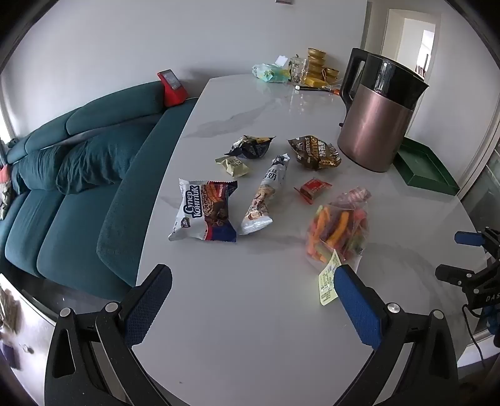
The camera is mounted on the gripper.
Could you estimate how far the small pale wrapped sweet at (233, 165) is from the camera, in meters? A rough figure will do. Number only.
0.29
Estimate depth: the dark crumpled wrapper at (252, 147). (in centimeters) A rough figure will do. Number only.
30
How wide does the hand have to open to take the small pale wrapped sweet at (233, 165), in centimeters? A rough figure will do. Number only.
3
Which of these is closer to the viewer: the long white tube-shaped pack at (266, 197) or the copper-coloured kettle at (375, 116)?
long white tube-shaped pack
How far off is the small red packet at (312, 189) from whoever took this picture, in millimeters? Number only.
272
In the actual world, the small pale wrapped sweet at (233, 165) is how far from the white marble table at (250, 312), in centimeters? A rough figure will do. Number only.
21
